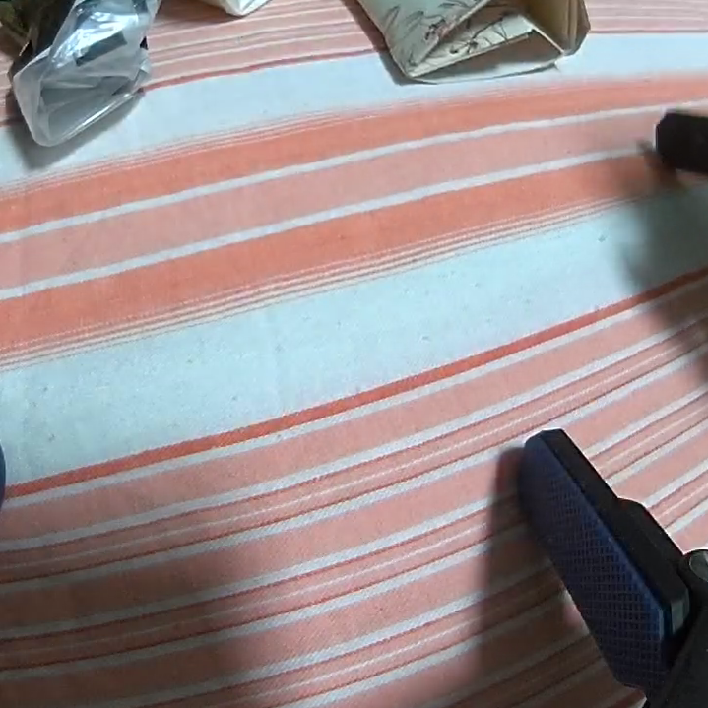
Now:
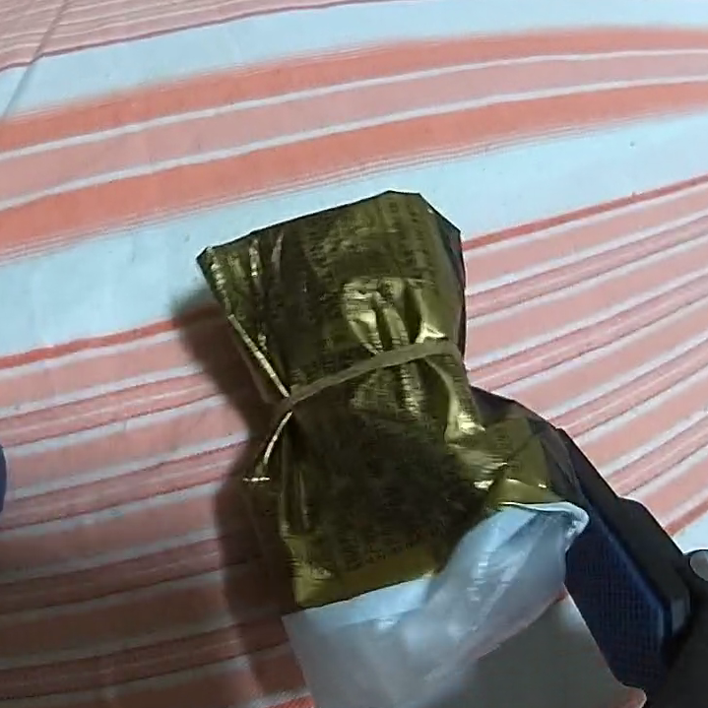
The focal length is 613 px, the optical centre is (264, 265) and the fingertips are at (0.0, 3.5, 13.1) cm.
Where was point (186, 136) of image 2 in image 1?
[64, 248]
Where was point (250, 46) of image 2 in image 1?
[151, 128]
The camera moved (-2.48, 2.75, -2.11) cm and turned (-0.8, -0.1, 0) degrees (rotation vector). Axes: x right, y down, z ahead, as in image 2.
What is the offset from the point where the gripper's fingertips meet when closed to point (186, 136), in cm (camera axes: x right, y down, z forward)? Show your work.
Same point in image 1: (64, 248)
Lens distortion: small
Without the rotation = (64, 248) rotated by (0.8, 0.1, 0) degrees = (65, 239)
Disparity in x = 65 - 186 = -121 px
Pixels from centre = 65 - 264 = -199 px
Depth = (focal length × move right - pixels from centre × move ahead) / disparity = (613 × (-2.48) - (-199) × (-2.11)) / (-121) = (-1520.24 - 419.89) / (-121) = -1940.13 / (-121) = 16.0 cm
Right of the camera = (x - centre x) × depth / focal length = (186 - 264) × 16.0 / 613 = -2.0 cm
Down from the camera = (y - centre y) × depth / focal length = (136 - 265) × 16.0 / 613 = -3.4 cm
From the fingertips = (right, down, depth) - fingertips = (-2.0, -3.4, 16.0) - (0.0, 3.5, 13.1) = (-2.0, -6.9, 2.9) cm
If I closed now, would that point be between the fingertips? no
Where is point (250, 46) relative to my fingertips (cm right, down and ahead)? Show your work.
Same point in image 1: (151, 128)
Lens distortion: small
Without the rotation = (151, 128) rotated by (0.8, 0.1, 0) degrees = (152, 119)
Disparity in x = 152 - 250 = -98 px
Pixels from centre = 152 - 264 = -112 px
Depth = (focal length × move right - pixels from centre × move ahead) / disparity = (613 × (-2.48) - (-112) × (-2.11)) / (-98) = (-1520.24 - 236.32) / (-98) = -1756.56 / (-98) = 17.9 cm
Right of the camera ≈ -0.4 cm
Down from the camera ≈ -6.7 cm
From the fingertips = (right, down, depth) - fingertips = (-0.4, -6.7, 17.9) - (0.0, 3.5, 13.1) = (-0.4, -10.2, 4.8) cm
If I closed now, would that point be between the fingertips? no
